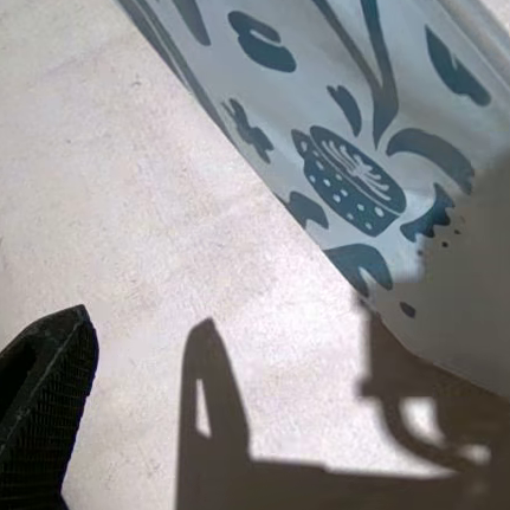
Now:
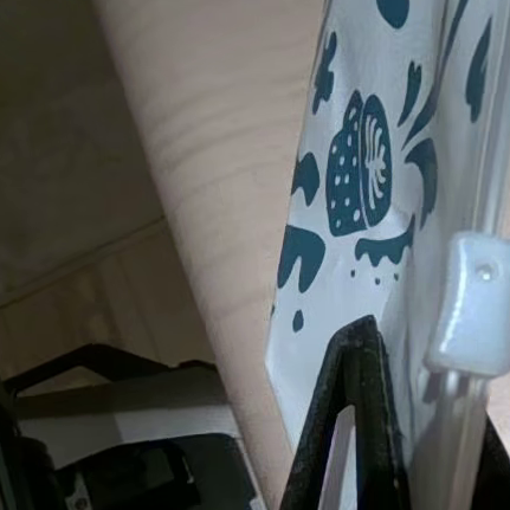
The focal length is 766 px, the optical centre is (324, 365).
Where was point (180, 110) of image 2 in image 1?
out of view
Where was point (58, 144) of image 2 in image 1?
out of view
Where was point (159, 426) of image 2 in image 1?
hidden
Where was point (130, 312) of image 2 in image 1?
hidden
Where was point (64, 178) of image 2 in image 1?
out of view
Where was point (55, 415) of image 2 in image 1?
out of view
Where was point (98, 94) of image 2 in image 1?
out of view
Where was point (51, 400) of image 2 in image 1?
out of view
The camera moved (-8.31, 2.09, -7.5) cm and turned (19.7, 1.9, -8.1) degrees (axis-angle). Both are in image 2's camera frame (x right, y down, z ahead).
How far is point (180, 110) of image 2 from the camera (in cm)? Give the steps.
In image 1: out of view, so can't triangulate
Depth by eye ≈ 31.2 cm
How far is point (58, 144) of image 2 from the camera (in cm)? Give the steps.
In image 1: out of view, so can't triangulate
Depth by eye ≈ 123.4 cm
